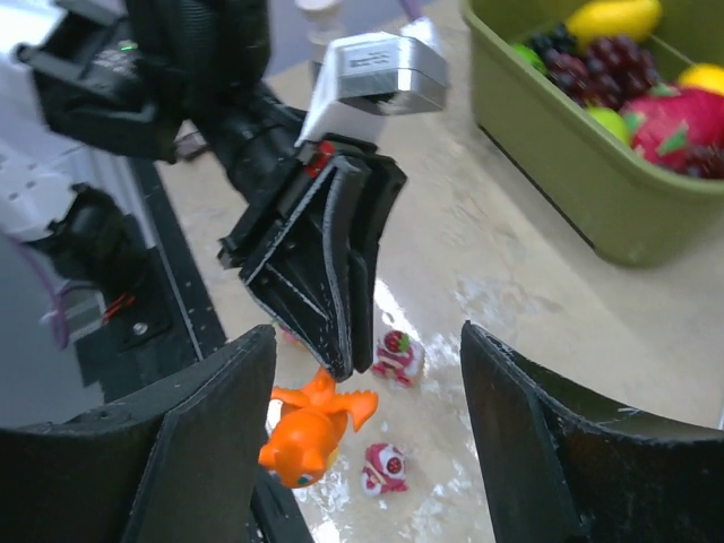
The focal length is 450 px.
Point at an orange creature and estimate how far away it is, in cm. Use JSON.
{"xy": [298, 455], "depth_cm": 22.0}
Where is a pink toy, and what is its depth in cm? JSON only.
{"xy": [382, 472], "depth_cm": 37.5}
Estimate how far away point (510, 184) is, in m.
0.568
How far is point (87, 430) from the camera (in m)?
0.060
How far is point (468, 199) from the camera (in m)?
0.565
